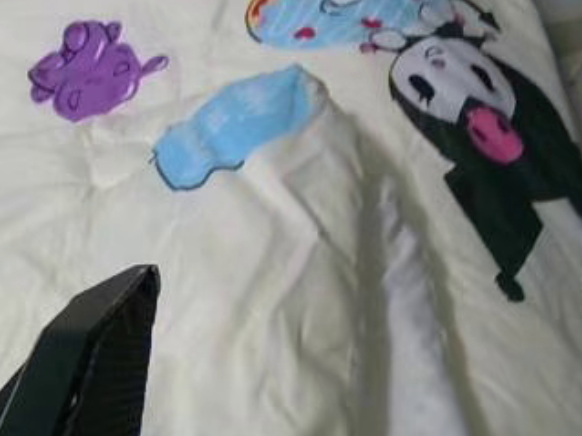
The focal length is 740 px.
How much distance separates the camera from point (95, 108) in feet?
1.64

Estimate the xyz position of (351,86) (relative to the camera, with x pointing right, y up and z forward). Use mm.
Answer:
(36, 78, 432)

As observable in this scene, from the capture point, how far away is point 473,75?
449mm

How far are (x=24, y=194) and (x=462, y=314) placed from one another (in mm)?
232

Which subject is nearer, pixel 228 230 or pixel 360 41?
pixel 228 230

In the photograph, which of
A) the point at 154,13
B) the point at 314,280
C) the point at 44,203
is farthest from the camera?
the point at 154,13

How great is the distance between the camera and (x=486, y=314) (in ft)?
1.11

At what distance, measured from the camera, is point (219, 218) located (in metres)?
0.31

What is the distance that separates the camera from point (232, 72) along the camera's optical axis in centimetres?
47.1

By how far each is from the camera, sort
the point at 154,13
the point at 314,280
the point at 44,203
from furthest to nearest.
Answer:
the point at 154,13, the point at 44,203, the point at 314,280

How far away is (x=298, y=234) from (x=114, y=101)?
0.847 feet

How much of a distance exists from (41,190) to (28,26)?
261 millimetres

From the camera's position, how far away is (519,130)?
17.04 inches

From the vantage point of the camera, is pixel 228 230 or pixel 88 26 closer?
pixel 228 230

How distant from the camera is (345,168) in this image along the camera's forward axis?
0.31 meters

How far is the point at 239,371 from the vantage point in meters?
0.26

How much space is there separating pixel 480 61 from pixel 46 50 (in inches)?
12.82

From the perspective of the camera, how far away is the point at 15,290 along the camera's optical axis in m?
0.35

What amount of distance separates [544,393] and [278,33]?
28.0 cm

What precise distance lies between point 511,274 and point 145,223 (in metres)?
0.18

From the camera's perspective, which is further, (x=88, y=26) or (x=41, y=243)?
(x=88, y=26)

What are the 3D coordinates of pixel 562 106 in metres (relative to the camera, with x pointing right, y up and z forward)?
(0.178, 0.073, 0.473)

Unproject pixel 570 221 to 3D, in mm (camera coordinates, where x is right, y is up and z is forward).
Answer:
(154, -2, 400)
